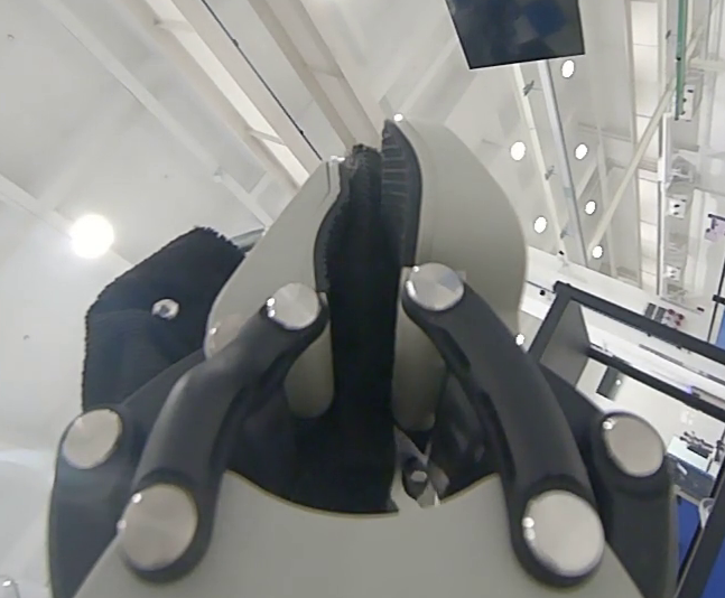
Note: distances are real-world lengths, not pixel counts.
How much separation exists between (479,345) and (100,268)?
15.448 feet

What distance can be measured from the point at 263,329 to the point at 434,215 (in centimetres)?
3.7

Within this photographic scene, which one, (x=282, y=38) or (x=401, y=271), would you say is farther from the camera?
(x=282, y=38)

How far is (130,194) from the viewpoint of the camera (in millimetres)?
4195

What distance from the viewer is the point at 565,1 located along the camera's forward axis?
291.7 cm

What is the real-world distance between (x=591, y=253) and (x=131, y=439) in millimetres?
7658

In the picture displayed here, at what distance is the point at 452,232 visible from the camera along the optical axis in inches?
3.97

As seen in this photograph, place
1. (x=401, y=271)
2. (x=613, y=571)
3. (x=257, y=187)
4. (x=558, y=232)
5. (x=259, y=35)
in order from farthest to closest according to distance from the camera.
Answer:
(x=558, y=232) → (x=257, y=187) → (x=259, y=35) → (x=401, y=271) → (x=613, y=571)

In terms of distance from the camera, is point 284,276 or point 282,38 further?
point 282,38

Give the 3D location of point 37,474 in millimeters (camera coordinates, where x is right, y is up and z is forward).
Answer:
(-2506, -1322, 4568)

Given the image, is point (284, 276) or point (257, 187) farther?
point (257, 187)

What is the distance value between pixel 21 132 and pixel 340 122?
103.80 inches

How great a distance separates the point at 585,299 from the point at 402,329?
102.2 centimetres

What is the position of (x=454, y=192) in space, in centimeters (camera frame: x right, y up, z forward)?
(1.7, 2.0, 10.1)

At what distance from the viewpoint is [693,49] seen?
207.21 inches

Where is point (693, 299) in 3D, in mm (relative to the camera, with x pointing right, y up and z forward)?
(4056, -54, 6602)

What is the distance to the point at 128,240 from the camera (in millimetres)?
4341

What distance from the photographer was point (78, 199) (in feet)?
13.067

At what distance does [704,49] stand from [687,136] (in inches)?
44.75

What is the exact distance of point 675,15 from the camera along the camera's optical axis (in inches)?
197.90

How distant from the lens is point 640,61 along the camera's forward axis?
5798 mm

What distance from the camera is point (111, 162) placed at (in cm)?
399.6

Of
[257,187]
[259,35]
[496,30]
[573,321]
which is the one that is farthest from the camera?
[257,187]
